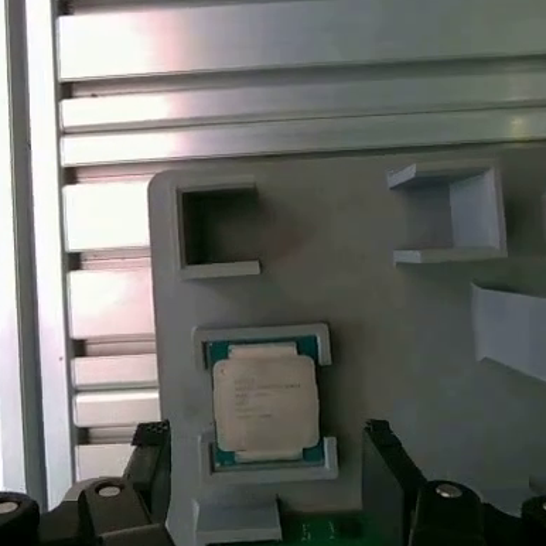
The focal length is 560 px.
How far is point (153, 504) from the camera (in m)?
0.117
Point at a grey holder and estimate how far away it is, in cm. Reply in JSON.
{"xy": [453, 197], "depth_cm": 24.6}
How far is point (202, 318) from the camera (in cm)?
25.1
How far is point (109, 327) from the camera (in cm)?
25.8
